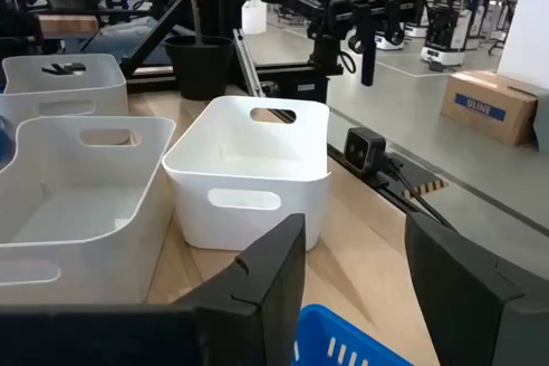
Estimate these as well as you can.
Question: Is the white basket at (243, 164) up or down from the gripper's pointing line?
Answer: Down.

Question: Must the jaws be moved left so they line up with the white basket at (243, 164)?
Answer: Yes.

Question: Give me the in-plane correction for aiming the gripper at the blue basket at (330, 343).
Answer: 8 millimeters to the left; 111 millimeters down.

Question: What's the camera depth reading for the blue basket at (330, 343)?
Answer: 209 millimeters.

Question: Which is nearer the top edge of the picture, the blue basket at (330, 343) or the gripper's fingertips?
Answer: The gripper's fingertips.

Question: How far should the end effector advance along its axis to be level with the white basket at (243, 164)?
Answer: 340 millimeters.

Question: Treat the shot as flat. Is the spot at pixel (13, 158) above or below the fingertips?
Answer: Above.

